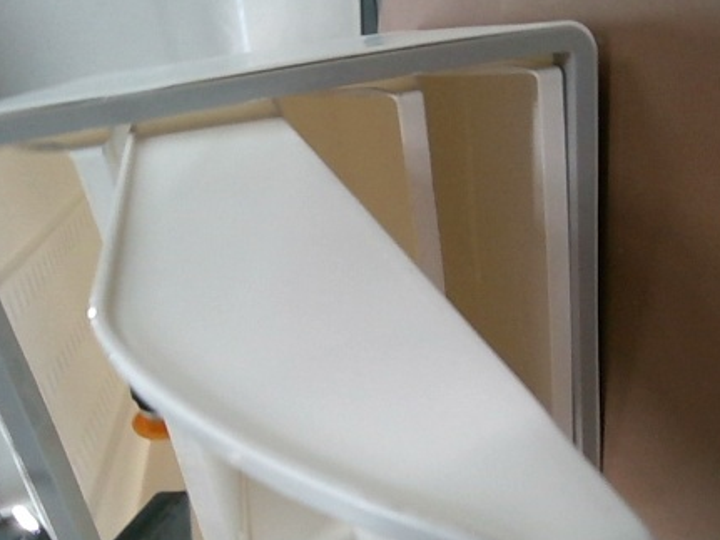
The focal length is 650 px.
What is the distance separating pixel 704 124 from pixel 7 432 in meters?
0.319

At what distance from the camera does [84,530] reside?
330 millimetres

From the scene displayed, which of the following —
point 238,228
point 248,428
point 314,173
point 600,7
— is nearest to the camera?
point 248,428

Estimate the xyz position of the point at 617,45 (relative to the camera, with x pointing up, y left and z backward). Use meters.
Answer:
(0.099, -0.114, -0.279)

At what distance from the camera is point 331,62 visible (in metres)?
0.265

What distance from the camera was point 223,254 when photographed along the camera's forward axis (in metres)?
0.166

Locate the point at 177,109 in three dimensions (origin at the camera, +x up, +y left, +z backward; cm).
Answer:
(6.3, 7.1, -26.4)

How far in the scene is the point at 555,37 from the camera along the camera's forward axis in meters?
0.277

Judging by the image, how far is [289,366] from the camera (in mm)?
122

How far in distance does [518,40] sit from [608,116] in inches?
2.33

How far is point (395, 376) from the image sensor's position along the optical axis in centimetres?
11.6

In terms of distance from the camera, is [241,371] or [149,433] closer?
[241,371]

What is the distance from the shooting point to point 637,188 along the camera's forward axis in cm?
28.2

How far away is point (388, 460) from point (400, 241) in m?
0.230

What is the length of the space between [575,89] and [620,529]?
0.796 feet

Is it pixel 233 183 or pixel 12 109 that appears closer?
pixel 233 183

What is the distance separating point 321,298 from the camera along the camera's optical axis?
142 mm
